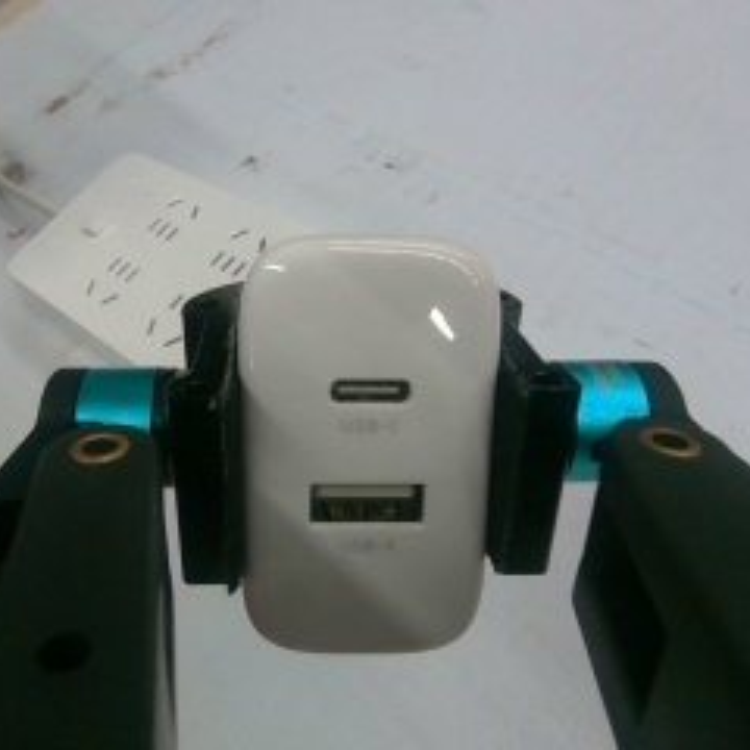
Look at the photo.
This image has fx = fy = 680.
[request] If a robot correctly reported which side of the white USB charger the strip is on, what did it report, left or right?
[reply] left
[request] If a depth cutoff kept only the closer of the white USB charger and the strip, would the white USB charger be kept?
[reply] yes
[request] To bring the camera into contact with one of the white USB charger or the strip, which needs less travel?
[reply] the white USB charger
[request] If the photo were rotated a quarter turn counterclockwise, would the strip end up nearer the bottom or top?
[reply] bottom
